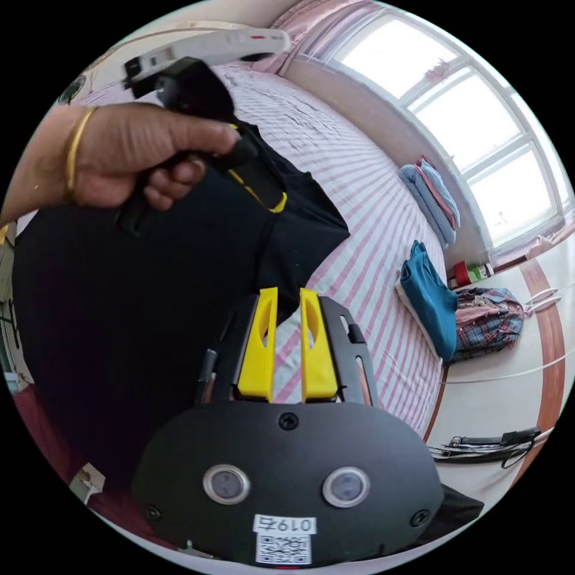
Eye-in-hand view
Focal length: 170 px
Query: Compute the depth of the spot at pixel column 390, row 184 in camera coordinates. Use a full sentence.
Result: The photo places the spot at pixel column 390, row 184 at a depth of 0.837 m.
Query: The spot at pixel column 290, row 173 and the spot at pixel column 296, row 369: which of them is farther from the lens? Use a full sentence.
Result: Checking the spot at pixel column 290, row 173 against the spot at pixel column 296, row 369, the farther from the camera turns out to be the spot at pixel column 290, row 173.
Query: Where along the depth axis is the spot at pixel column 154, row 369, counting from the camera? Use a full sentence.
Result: The estimated depth of the spot at pixel column 154, row 369 from the camera is 0.178 m.
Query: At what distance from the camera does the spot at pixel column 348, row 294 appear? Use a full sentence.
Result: The camera depth at the spot at pixel column 348, row 294 is 0.392 m.
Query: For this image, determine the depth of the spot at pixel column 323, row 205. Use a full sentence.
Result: The distance between the lens and the spot at pixel column 323, row 205 is 0.432 m.
